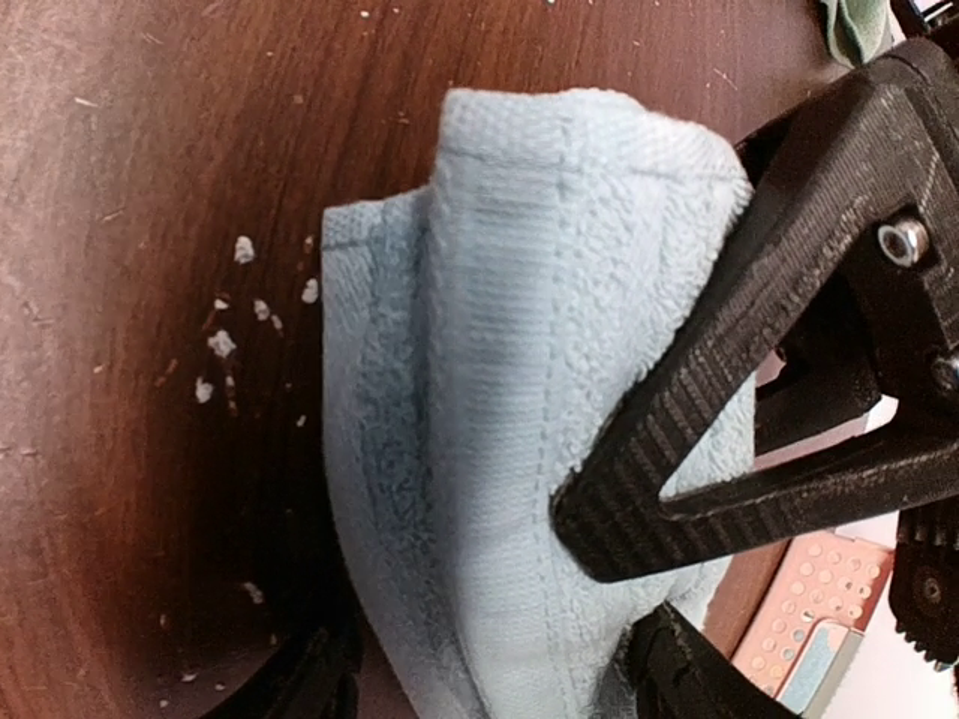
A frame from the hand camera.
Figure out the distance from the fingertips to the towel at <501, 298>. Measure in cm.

Around 7.0 centimeters to the towel at <501, 298>.

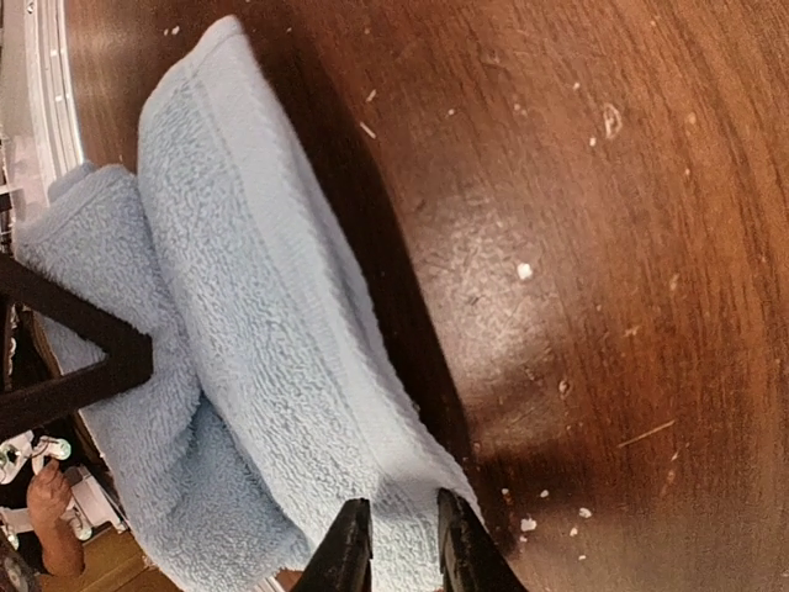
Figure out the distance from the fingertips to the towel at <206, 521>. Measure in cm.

Around 6.3 centimeters to the towel at <206, 521>.

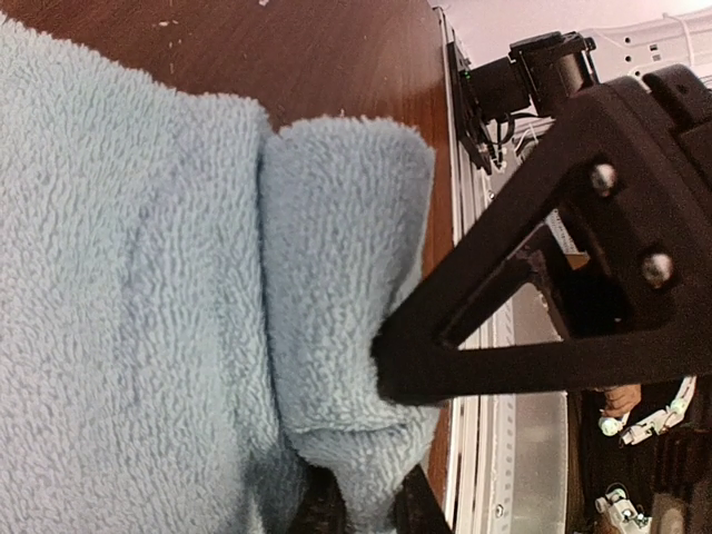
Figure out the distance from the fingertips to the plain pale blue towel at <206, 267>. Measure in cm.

Around 6.8 centimeters to the plain pale blue towel at <206, 267>.

